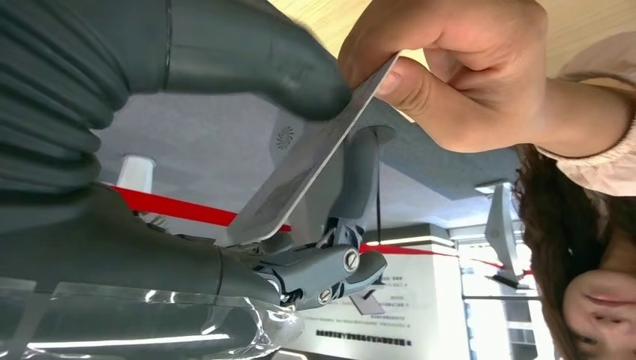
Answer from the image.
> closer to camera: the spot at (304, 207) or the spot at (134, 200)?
the spot at (134, 200)
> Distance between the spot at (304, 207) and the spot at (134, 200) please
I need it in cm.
roughly 47.1 cm
